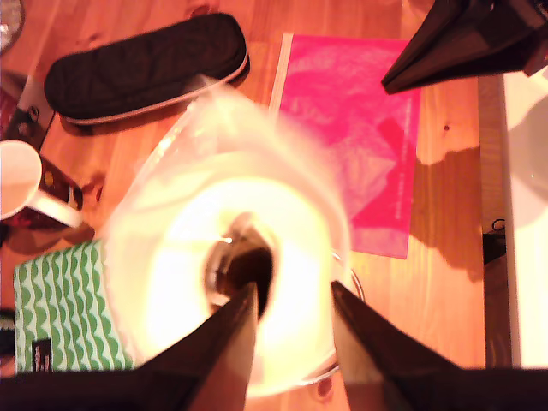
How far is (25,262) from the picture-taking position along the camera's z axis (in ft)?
1.303

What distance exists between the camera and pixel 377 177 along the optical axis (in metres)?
0.415

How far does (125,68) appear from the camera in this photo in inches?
17.37

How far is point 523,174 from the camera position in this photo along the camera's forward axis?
15.32 inches

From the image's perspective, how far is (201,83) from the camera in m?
0.442

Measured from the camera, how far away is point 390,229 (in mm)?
396

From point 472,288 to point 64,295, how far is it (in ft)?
1.287

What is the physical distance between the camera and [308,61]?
0.470 m

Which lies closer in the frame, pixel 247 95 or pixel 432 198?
pixel 432 198

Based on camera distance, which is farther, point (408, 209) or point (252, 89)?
point (252, 89)

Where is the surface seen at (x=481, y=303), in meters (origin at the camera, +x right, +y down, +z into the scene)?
(0.189, 0.088, 0.366)

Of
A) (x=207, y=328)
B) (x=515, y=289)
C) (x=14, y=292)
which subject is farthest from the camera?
(x=14, y=292)

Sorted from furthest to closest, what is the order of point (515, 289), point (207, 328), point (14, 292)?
point (14, 292) > point (515, 289) > point (207, 328)

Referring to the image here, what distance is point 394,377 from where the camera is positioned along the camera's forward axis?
0.075m

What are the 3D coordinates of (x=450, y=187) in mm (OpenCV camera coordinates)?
(177, -24, 403)

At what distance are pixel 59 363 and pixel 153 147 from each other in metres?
0.244

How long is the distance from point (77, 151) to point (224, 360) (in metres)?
0.452

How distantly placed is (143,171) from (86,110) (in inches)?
3.58

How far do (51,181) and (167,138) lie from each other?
13.0 cm

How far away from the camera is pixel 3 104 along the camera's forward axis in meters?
0.413

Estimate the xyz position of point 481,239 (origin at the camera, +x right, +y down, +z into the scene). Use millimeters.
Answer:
(199, 29, 384)

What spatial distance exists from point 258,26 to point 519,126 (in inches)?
12.80

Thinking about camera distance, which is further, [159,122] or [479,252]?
[159,122]
